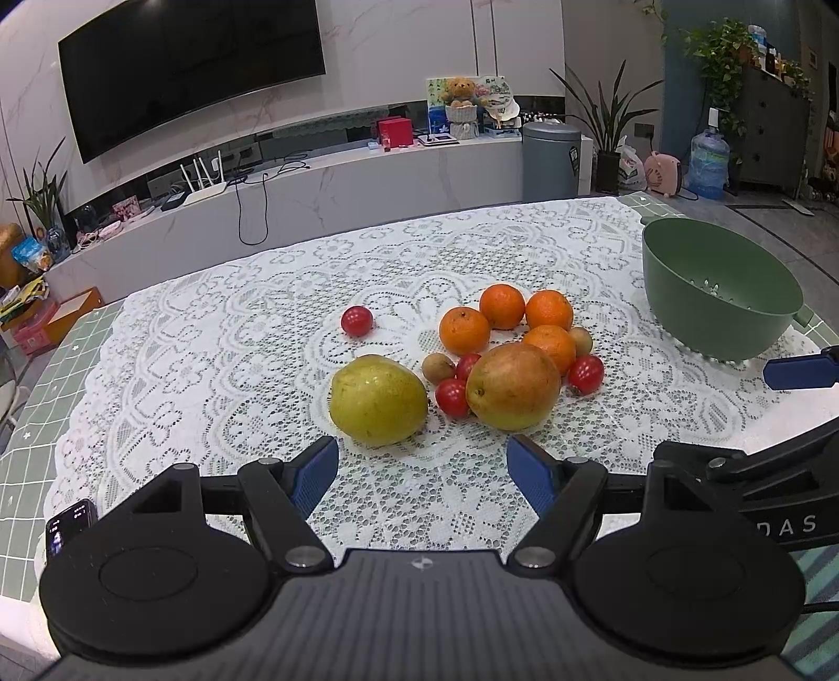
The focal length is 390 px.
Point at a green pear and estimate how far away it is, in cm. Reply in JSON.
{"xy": [377, 398], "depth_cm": 25.7}
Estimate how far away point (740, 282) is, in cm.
35.7
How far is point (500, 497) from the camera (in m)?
0.247
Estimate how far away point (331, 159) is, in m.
1.510
